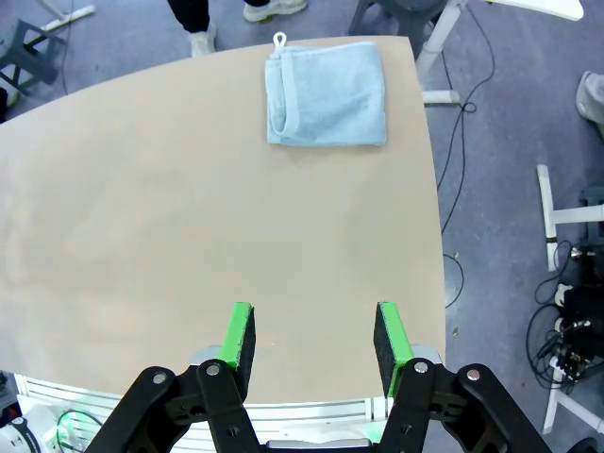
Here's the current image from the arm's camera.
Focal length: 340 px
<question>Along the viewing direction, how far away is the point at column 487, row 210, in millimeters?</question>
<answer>It's about 1360 mm away.</answer>
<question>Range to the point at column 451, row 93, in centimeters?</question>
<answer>Around 133.3 cm.</answer>
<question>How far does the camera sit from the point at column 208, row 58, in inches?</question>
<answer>About 21.0 in.</answer>
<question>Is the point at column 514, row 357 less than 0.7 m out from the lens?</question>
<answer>no</answer>
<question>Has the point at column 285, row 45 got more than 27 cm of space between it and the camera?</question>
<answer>yes</answer>
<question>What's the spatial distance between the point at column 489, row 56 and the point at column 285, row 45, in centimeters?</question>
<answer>Just about 139.3 cm.</answer>
